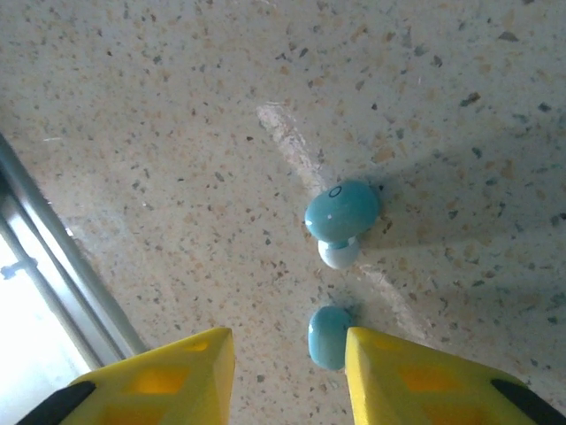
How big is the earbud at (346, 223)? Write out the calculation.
Actual size ≈ 1.9 cm
Endpoints: (317, 238), (378, 207)
Size in the image = √((378 − 317)² + (238 − 207)²) = 68 px
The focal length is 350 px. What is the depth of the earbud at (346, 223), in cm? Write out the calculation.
Distance = focal length × actual size ÷ size in the image = 350 × 1.9 ÷ 68 = 9.8 cm
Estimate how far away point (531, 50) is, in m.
0.075
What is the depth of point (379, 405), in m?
0.063
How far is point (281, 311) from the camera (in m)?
0.133
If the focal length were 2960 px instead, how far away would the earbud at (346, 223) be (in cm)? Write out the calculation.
Distance = focal length × actual size ÷ size in the image = 2960 × 1.9 ÷ 68 = 82.7 cm
